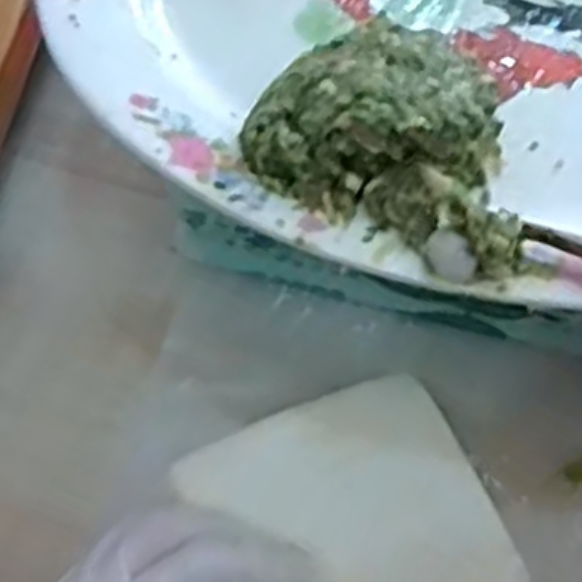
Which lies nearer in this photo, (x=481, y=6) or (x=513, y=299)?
(x=513, y=299)

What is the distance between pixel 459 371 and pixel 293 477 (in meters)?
0.09

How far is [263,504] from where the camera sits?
1.263 ft

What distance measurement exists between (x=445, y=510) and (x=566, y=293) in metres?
0.10

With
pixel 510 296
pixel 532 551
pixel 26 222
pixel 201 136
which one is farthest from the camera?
pixel 26 222

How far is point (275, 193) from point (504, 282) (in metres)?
0.08

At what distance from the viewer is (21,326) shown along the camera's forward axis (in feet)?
1.47

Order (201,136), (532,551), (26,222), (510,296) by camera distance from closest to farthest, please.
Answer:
(510,296)
(201,136)
(532,551)
(26,222)

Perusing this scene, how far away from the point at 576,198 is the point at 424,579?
0.489 ft

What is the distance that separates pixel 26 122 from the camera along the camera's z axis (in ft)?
1.59

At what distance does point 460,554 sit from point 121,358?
163 millimetres

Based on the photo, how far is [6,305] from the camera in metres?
0.45

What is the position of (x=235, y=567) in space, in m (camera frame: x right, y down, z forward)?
(-0.017, 0.089, 0.337)

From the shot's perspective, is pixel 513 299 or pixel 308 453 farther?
pixel 308 453

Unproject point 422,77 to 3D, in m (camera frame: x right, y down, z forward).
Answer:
(0.045, -0.073, 0.340)

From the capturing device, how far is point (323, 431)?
1.287 feet

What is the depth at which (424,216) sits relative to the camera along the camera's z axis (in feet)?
1.07

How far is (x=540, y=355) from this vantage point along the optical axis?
0.42 m

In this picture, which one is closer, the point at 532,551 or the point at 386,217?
the point at 386,217

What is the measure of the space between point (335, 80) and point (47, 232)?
0.18 meters

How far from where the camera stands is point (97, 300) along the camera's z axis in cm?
45.0

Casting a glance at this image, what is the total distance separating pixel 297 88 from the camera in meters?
0.35

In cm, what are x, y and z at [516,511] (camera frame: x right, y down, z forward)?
(9.0, 8.8, 40.0)
